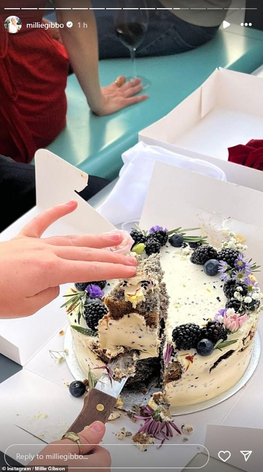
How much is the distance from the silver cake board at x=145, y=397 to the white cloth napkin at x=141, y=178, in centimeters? 31.2
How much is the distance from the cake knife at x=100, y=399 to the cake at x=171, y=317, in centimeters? 11.7
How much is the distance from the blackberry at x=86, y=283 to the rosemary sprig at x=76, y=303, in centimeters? 2.5
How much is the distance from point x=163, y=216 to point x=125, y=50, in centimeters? 36.1
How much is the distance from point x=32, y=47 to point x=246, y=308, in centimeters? 47.9
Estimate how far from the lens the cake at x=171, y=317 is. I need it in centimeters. 87.6
